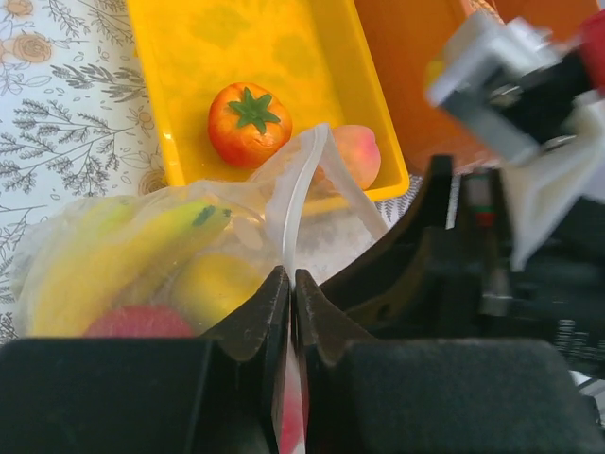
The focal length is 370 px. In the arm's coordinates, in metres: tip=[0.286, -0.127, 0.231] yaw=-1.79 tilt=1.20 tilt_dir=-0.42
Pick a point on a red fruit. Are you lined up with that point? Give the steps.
Red fruit: at (130, 321)
Where the gripper would land if lowered vertically: (183, 306)
Gap right in the image ≈ -0.049 m
Gap up in the image ≈ -0.017 m
Image right, in the arm's axes = (cos(yaw), sin(yaw)) = (cos(-1.79), sin(-1.79)) = (-0.217, -0.976)
Image up, in the arm's axes = (-sin(yaw), cos(yaw)) = (0.976, -0.217)
Move = gap right · image right + gap up · image up = -0.049 · (-0.217, -0.976) + (-0.017) · (0.976, -0.217) = (-0.006, 0.052) m
New position = tip + move = (0.286, -0.127) + (-0.006, 0.052) = (0.280, -0.075) m
Distance to move = √((-0.006)² + 0.052²) = 0.052 m
Lined up (within 0.02 m)? 0.052 ≥ 0.02, so no
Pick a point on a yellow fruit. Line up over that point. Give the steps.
Yellow fruit: at (217, 283)
Where the gripper would land if lowered vertically: (183, 306)
Gap right in the image ≈ -0.004 m
Gap up in the image ≈ 0.006 m
Image right, in the arm's axes = (cos(yaw), sin(yaw)) = (cos(-1.79), sin(-1.79)) = (-0.217, -0.976)
Image up, in the arm's axes = (-sin(yaw), cos(yaw)) = (0.976, -0.217)
Move = gap right · image right + gap up · image up = -0.004 · (-0.217, -0.976) + 0.006 · (0.976, -0.217) = (0.007, 0.003) m
New position = tip + move = (0.286, -0.127) + (0.007, 0.003) = (0.293, -0.124) m
Distance to move = √(0.007² + 0.003²) = 0.008 m
Already lined up (within 0.02 m)? 0.008 < 0.02, so yes
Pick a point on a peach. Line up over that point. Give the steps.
Peach: at (355, 141)
Where the gripper would land if lowered vertically: (183, 306)
Gap right in the image ≈ 0.132 m
Gap up in the image ≈ 0.156 m
Image right, in the arm's axes = (cos(yaw), sin(yaw)) = (cos(-1.79), sin(-1.79)) = (-0.217, -0.976)
Image up, in the arm's axes = (-sin(yaw), cos(yaw)) = (0.976, -0.217)
Move = gap right · image right + gap up · image up = 0.132 · (-0.217, -0.976) + 0.156 · (0.976, -0.217) = (0.124, -0.163) m
New position = tip + move = (0.286, -0.127) + (0.124, -0.163) = (0.410, -0.290) m
Distance to move = √(0.124² + (-0.163)²) = 0.205 m
Already lined up (within 0.02 m)? 0.205 ≥ 0.02, so no
